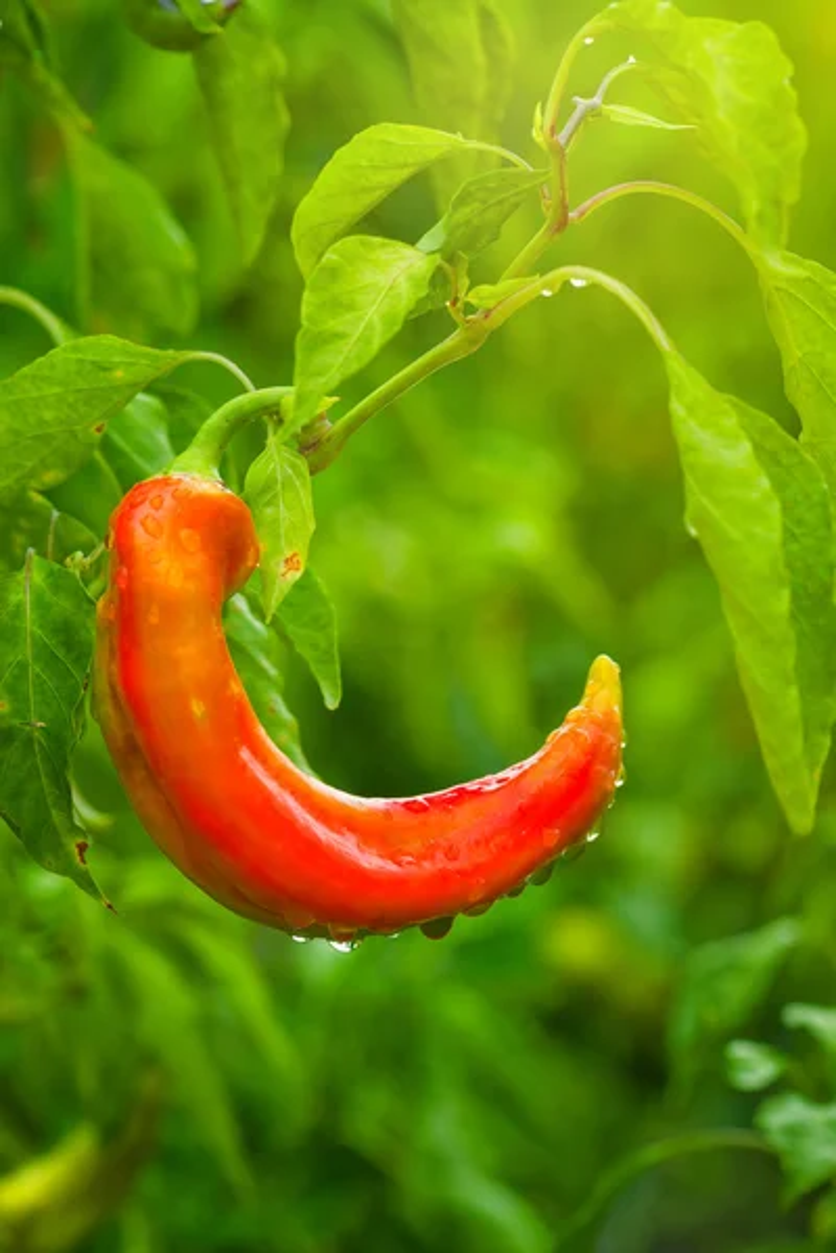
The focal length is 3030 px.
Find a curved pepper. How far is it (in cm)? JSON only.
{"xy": [276, 800], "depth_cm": 55.7}
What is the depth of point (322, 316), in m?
0.54
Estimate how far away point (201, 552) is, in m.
0.55
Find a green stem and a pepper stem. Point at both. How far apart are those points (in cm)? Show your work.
Green stem: pixel (582, 280), depth ~ 58.1 cm
Pepper stem: pixel (226, 429), depth ~ 56.2 cm
Offset across the image ~ 7.3 cm
Depth offset = 58.1 - 56.2 = 1.9 cm
Distance = sqrt(offset across the image**2 + depth offset**2) = sqrt(7.3**2 + 1.9**2) = 7.5 cm
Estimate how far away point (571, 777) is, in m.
0.57
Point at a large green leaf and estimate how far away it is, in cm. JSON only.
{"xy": [130, 247], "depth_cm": 79.9}
